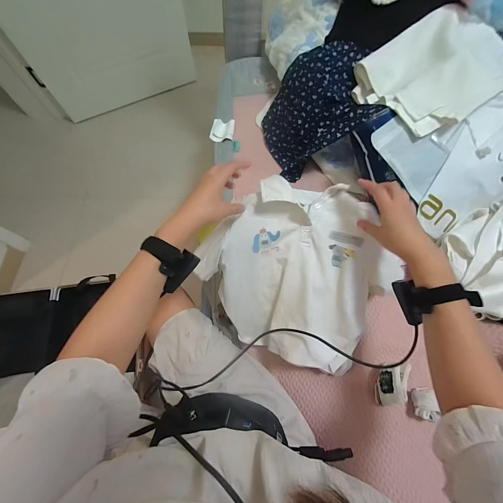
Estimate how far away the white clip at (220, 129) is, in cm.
71.5
